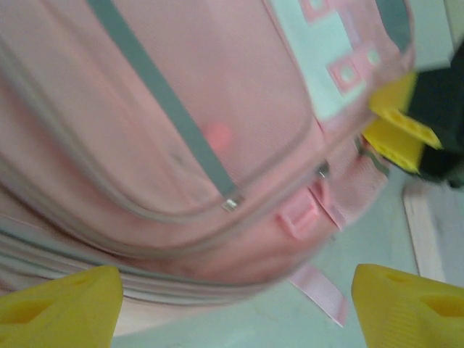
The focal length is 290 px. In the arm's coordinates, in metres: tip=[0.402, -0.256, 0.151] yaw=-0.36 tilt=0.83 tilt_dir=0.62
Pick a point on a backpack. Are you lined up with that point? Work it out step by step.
Backpack: at (184, 150)
Going straight down, the gripper lands at: (163, 256)
Gap right in the image ~ 0.002 m
Gap up in the image ~ 0.058 m
Image right, in the arm's axes = (cos(yaw), sin(yaw)) = (cos(-0.36), sin(-0.36)) = (0.936, -0.352)
Image up, in the arm's axes = (-sin(yaw), cos(yaw)) = (0.352, 0.936)
Move = gap right * image right + gap up * image up = 0.002 * (0.936, -0.352) + 0.058 * (0.352, 0.936) = (0.022, 0.054) m
Goal = tip + move = (0.402, -0.256) + (0.022, 0.054) = (0.424, -0.202) m
Length of the move = sqrt(0.022**2 + 0.054**2) = 0.058 m
Lined up (within 0.02 m)? 0.058 >= 0.02, so no
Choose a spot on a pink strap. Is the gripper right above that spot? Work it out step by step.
Pink strap: at (308, 279)
Going straight down, the gripper lands at: (163, 256)
Gap right in the image ~ 0.156 m
Gap up in the image ~ -0.033 m
Image right, in the arm's axes = (cos(yaw), sin(yaw)) = (cos(-0.36), sin(-0.36)) = (0.936, -0.352)
Image up, in the arm's axes = (-sin(yaw), cos(yaw)) = (0.352, 0.936)
Move = gap right * image right + gap up * image up = 0.156 * (0.936, -0.352) + (-0.033) * (0.352, 0.936) = (0.134, -0.086) m
Goal = tip + move = (0.402, -0.256) + (0.134, -0.086) = (0.536, -0.342) m
Length of the move = sqrt(0.134**2 + (-0.086)**2) = 0.159 m
Lined up (within 0.02 m)? 0.159 >= 0.02, so no
